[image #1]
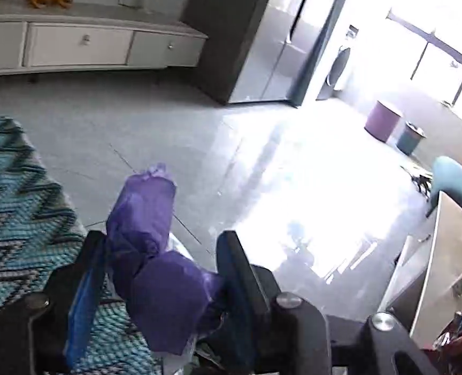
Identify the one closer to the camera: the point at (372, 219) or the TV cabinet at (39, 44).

The TV cabinet at (39, 44).

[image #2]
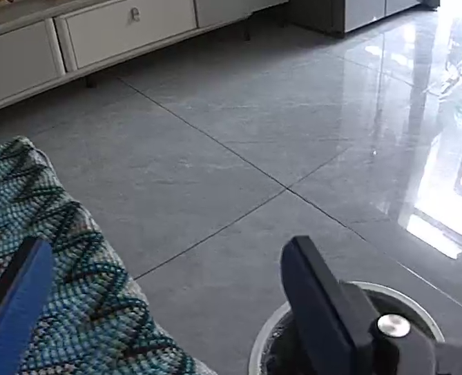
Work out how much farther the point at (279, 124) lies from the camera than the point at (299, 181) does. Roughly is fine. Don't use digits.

Twenty-three centimetres.

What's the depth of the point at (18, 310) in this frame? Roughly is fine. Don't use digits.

Nine centimetres.

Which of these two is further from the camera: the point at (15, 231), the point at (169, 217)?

The point at (169, 217).

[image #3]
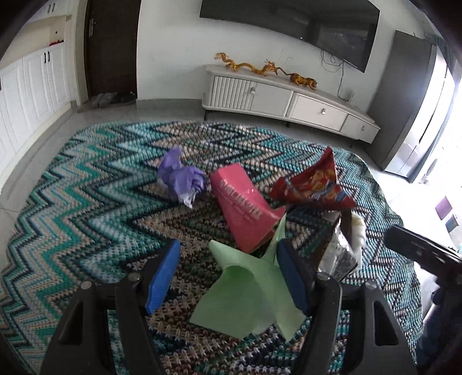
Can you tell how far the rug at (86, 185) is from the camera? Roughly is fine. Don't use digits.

Sixteen centimetres.

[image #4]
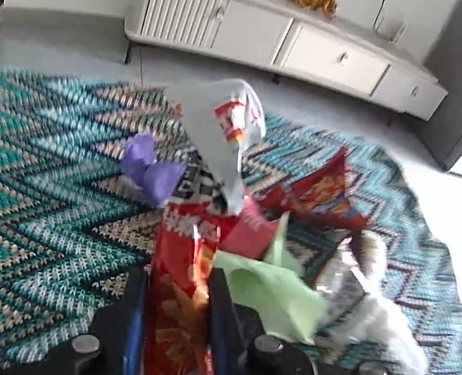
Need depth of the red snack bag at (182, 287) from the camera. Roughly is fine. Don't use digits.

Ten centimetres.

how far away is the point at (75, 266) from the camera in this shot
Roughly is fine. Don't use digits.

Twenty centimetres.

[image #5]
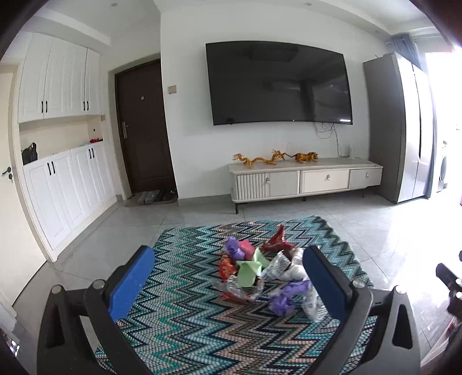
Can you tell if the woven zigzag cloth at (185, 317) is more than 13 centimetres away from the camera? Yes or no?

Yes.

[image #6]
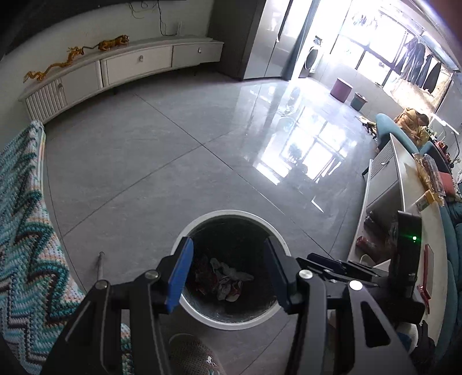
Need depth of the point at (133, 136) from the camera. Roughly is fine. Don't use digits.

Eighty-one centimetres.

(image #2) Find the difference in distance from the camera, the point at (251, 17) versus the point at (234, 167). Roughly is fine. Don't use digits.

Eighty-nine centimetres.

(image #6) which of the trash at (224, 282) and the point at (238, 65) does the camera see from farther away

The point at (238, 65).

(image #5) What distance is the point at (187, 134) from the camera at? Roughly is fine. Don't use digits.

One hundred sixty-six centimetres.

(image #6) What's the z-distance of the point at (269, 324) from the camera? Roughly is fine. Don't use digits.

Forty-seven centimetres.

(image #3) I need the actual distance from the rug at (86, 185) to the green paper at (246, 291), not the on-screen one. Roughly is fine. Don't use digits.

Twenty centimetres.

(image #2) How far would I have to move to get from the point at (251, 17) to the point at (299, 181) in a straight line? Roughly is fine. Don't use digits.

One hundred twenty-nine centimetres.

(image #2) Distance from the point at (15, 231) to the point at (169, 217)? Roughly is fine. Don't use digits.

Seventy centimetres.

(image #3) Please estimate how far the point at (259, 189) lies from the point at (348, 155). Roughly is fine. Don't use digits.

Twenty-four centimetres.

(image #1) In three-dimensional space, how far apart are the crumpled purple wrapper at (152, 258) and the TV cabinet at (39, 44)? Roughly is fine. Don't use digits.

One hundred fifty-three centimetres.

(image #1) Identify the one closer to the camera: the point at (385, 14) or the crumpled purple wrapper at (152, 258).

The crumpled purple wrapper at (152, 258).

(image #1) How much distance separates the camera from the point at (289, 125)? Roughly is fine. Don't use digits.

Two hundred thirty-three centimetres.

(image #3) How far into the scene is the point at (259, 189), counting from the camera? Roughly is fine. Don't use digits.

Nineteen centimetres.

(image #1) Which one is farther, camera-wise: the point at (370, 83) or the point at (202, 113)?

The point at (370, 83).

